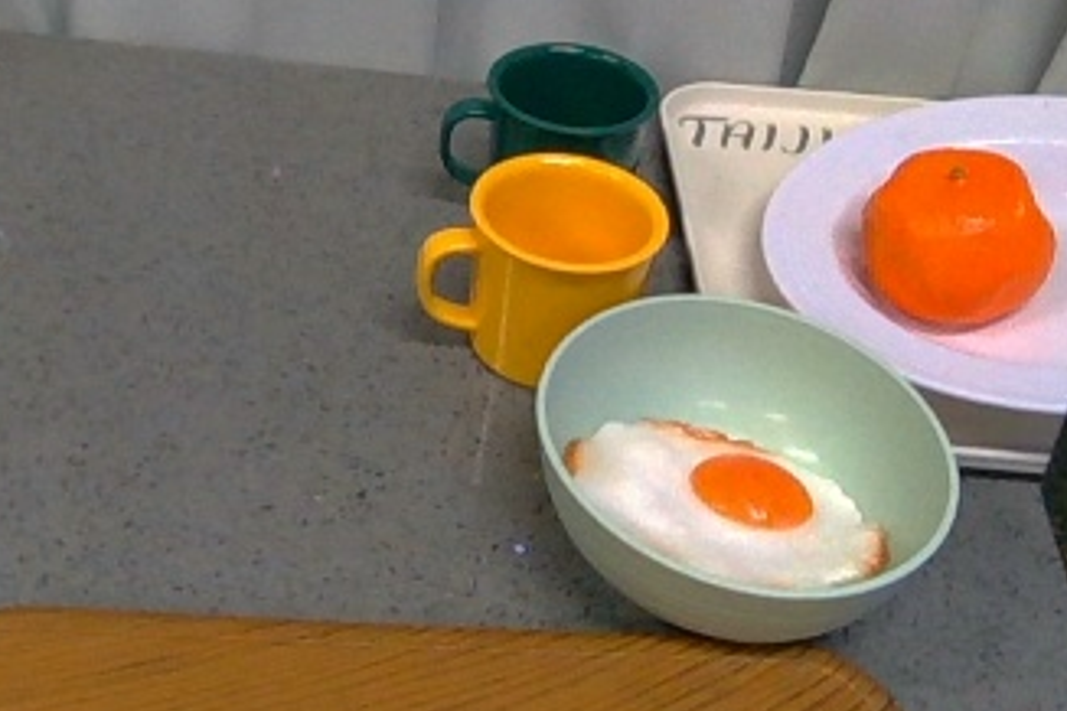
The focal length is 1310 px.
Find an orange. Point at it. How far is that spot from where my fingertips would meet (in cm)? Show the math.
Where the fingertips would meet: pixel (504, 435), depth ~ 10.2 cm
Orange: pixel (957, 242), depth ~ 52.2 cm
Forward = object depth - fingertip depth = 52.2 - 10.2 = 42.0 cm
Right of the fingertips ~ 22.5 cm
Down from the fingertips ~ -0.1 cm
Total distance = sqrt(forward**2 + right**2 + down**2) = sqrt(42.0**2 + 22.5**2 + (-0.1)**2) = 47.6 cm
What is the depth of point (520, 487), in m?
0.466
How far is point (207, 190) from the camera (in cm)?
62.2
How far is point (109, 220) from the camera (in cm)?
59.8
